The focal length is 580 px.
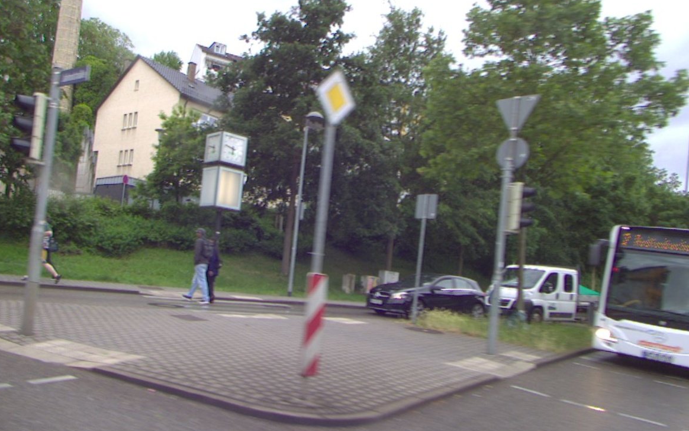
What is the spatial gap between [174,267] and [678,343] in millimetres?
17335

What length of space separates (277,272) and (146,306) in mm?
13278

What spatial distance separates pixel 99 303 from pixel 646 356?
456 inches

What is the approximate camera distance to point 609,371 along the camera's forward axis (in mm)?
11946

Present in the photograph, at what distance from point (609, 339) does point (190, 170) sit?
19799 millimetres

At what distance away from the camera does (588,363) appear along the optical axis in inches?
494

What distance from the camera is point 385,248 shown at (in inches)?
1542

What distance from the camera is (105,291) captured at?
49.0 feet

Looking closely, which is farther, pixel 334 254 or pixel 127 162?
pixel 127 162

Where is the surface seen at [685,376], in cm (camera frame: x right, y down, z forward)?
(719, 329, 1285)

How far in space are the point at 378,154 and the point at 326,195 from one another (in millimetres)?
5270

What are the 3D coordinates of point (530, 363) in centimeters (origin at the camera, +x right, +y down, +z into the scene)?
(332, 257, 1070)

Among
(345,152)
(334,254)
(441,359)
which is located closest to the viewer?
(441,359)

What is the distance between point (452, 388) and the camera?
750cm

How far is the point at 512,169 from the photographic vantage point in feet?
37.2

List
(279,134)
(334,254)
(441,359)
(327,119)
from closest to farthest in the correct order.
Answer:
(327,119) < (441,359) < (279,134) < (334,254)

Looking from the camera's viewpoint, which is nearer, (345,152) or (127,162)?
(345,152)

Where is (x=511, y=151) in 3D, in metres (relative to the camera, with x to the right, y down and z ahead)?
(3.09, -1.14, 11.39)

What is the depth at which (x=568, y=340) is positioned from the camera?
14.9m

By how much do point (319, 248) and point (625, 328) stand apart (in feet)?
70.5

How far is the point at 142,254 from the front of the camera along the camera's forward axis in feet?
80.5

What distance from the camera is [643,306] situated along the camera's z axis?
13.4 meters

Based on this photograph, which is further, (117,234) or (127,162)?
(127,162)
